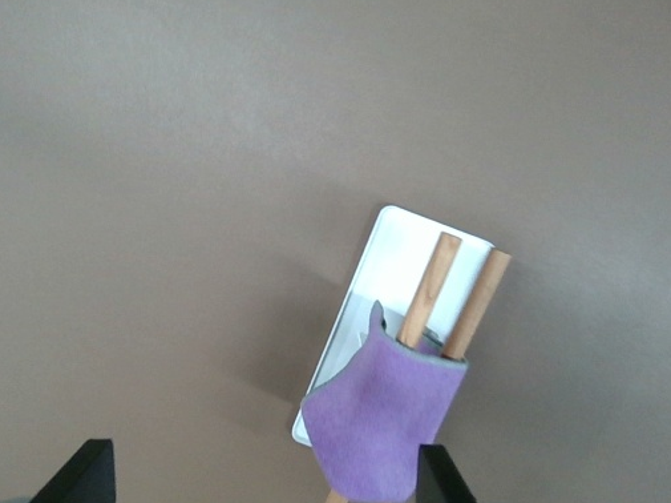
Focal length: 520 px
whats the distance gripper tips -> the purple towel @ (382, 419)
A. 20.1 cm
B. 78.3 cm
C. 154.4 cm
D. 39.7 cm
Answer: A
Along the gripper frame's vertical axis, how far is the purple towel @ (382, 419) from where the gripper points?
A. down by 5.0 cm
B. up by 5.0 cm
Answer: A
